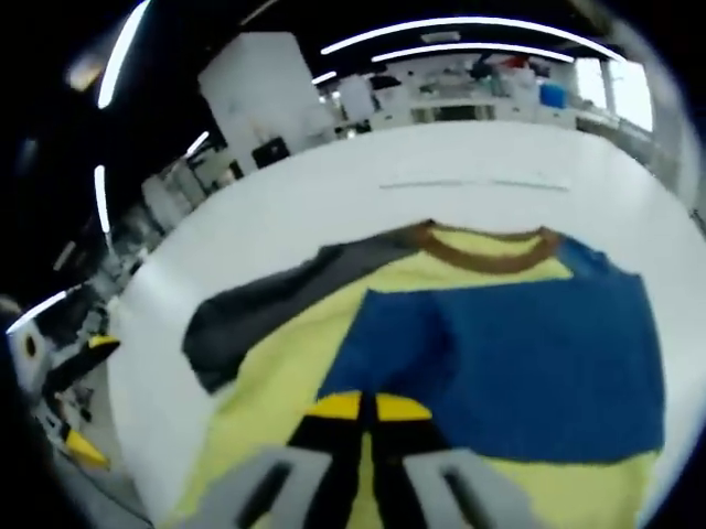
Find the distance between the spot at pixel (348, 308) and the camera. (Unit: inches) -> ~7.1 inches.
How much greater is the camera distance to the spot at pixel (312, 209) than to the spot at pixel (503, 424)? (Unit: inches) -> ~10.3 inches.
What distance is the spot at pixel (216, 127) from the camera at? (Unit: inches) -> ~82.7 inches.
